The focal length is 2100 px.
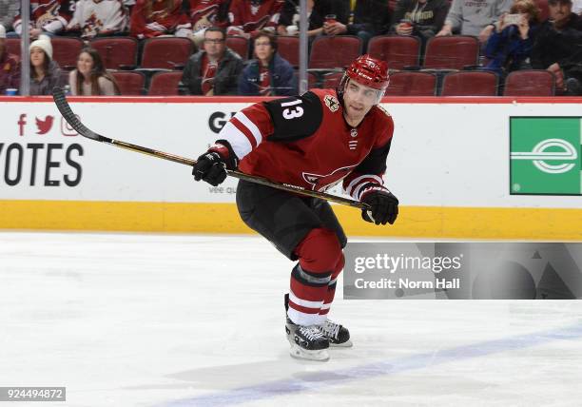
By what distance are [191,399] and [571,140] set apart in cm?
836

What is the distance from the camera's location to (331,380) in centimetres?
614

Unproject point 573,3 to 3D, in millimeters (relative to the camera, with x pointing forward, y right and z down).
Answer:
(13187, 1780, -1259)

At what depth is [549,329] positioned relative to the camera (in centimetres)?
787

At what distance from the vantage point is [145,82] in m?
15.0

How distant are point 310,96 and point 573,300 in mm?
2607

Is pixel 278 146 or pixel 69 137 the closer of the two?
pixel 278 146

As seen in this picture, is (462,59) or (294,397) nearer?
(294,397)

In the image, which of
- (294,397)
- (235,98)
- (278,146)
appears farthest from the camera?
(235,98)

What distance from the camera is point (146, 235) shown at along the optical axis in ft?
46.9

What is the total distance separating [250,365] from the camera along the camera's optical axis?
257 inches

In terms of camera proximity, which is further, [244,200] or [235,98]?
[235,98]

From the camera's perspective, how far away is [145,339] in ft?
24.2

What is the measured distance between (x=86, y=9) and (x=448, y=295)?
687cm

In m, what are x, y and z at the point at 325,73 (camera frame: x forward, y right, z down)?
(13.96, 0.23, -0.86)

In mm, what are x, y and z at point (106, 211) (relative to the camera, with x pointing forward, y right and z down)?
(14812, -1300, 57)

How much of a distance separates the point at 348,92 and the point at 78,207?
8.22 m

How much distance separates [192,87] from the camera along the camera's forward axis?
48.1ft

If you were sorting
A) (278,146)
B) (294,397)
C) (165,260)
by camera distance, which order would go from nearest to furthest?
(294,397) → (278,146) → (165,260)

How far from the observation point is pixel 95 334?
7.52m

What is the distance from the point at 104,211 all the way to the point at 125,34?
1.30 metres

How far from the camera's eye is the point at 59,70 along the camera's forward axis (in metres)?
15.0

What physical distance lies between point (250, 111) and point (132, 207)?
8032mm
